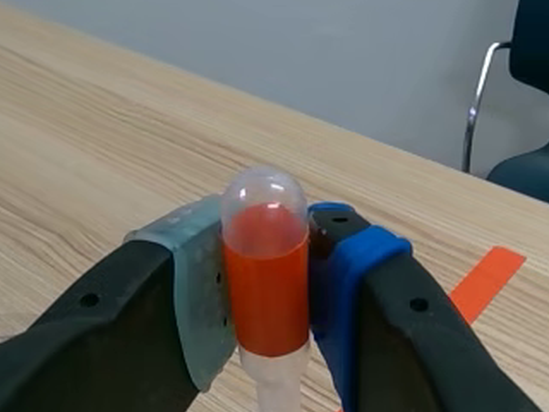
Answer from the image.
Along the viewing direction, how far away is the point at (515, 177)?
101.3 cm
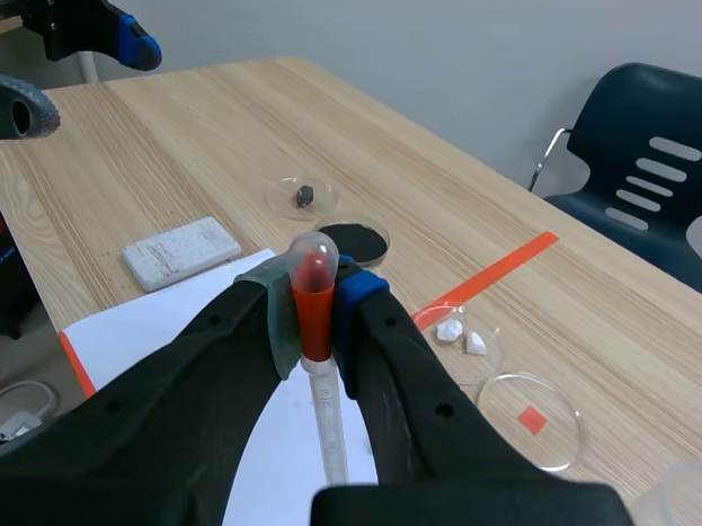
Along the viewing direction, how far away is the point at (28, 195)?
51.6 cm
